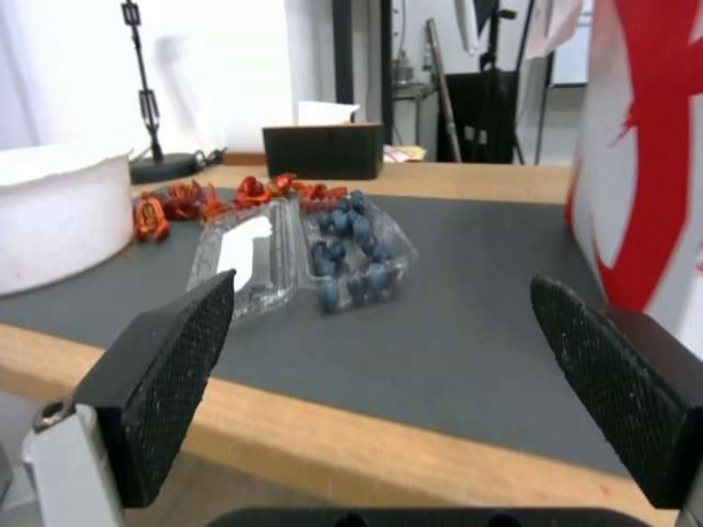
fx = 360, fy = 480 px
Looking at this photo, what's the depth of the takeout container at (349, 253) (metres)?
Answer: 0.380 meters
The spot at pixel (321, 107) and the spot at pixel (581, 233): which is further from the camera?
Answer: the spot at pixel (321, 107)
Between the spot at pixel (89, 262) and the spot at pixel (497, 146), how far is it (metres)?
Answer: 1.834 meters
